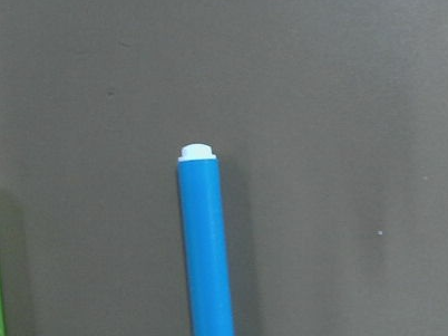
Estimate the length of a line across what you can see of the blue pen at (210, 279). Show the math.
True size ≈ 1.5 cm
Opposite edges: (188, 282), (228, 278)
Size in the image = √((228 − 188)² + (282 − 278)²) = 40 px
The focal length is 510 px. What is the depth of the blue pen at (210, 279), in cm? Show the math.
Distance = focal length × true size ÷ size in the image = 510 × 1.5 ÷ 40 = 19.1 cm
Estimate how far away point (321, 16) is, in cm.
21.4
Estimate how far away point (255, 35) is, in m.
0.214
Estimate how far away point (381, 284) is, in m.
0.208
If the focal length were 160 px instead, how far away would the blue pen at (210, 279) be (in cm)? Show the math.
Distance = focal length × true size ÷ size in the image = 160 × 1.5 ÷ 40 = 6.0 cm
